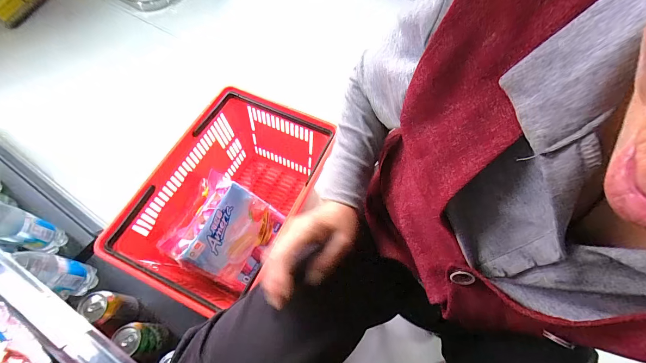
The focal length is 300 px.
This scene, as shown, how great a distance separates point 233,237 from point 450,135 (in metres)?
0.502

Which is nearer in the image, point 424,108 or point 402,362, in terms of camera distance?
point 424,108

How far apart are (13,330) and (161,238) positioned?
32.4 cm

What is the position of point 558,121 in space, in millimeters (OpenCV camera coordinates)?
(137, -35, 176)

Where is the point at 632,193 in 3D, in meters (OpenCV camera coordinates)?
(0.115, 0.005, 0.112)

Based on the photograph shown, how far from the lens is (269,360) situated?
0.313 m

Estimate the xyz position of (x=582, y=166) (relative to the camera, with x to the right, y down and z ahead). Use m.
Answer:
(0.152, -0.009, 0.178)

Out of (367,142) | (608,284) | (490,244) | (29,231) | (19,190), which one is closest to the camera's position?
(608,284)

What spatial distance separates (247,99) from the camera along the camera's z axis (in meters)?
0.728

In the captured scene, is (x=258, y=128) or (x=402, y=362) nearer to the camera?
(x=402, y=362)

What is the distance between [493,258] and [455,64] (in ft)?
0.627

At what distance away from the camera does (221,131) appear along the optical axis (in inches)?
30.52

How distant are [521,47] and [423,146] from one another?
100 millimetres

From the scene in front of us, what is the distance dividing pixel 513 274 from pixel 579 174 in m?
0.142

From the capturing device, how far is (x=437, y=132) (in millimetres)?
253

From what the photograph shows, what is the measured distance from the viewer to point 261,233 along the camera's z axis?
0.666 metres

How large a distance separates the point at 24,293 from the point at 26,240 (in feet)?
1.073

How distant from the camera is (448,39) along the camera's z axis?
21.0 centimetres

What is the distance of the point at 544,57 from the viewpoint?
0.584 feet

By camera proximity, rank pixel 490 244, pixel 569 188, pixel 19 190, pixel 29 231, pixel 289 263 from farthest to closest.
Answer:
1. pixel 19 190
2. pixel 29 231
3. pixel 289 263
4. pixel 490 244
5. pixel 569 188

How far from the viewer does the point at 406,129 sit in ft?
0.909

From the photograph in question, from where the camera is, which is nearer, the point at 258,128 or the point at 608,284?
the point at 608,284

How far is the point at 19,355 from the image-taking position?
340mm
